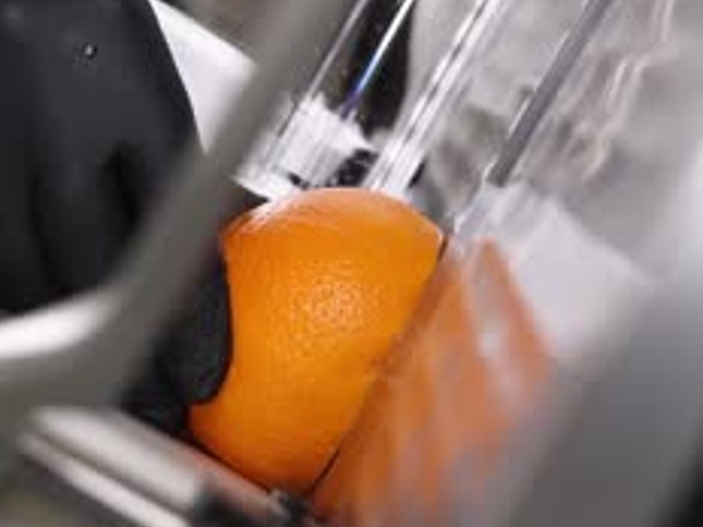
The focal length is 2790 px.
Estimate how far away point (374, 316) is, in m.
0.68
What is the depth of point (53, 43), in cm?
74.9
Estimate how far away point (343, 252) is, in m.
0.69
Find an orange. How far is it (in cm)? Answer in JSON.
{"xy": [310, 325], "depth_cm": 68.6}
